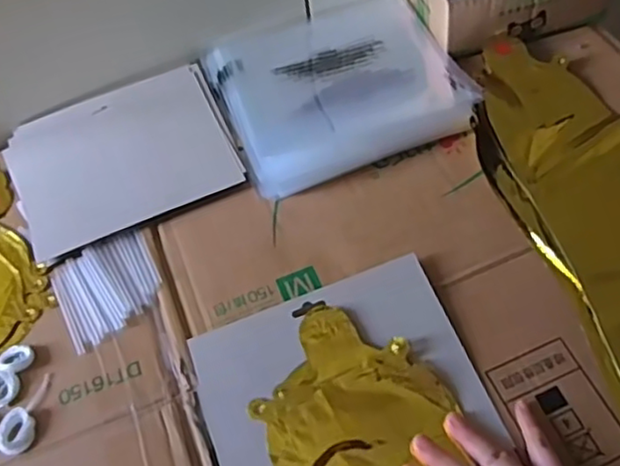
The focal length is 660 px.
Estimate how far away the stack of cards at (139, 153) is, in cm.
63.5
